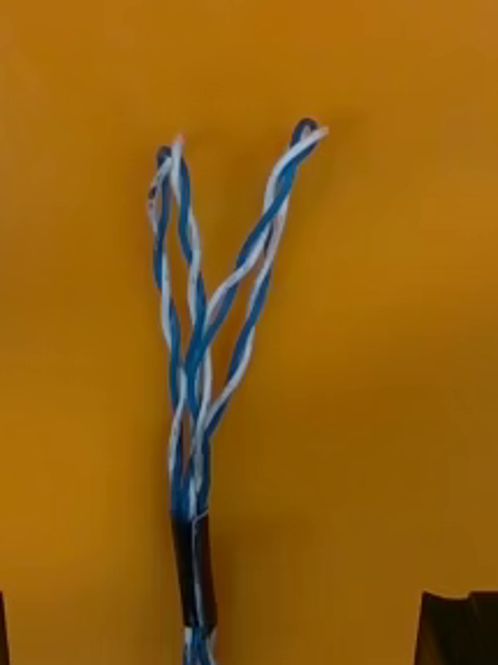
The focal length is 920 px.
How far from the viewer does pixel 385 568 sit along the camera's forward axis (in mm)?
146

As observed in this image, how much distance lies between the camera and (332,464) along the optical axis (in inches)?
5.53

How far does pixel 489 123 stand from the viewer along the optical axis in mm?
124

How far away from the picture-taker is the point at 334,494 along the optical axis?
14.2 cm

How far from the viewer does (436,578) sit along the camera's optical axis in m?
0.15

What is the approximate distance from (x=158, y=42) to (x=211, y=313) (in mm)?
38

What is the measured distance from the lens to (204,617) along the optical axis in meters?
0.14

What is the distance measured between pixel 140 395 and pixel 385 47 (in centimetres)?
6.1

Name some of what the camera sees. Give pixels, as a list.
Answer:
- twisted blue-and-white cable [204,362]

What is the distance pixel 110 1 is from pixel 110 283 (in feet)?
0.13

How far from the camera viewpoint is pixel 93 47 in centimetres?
12.0

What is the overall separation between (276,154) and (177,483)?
5.0 cm

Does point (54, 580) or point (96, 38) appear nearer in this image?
point (96, 38)

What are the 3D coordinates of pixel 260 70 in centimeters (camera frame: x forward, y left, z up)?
(12.1, -0.2, 3.6)

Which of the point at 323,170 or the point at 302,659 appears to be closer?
the point at 323,170

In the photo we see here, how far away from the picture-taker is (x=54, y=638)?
0.15 m

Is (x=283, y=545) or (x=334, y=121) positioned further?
(x=283, y=545)

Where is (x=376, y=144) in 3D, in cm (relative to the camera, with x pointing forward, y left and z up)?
(12.5, -1.8, 2.6)
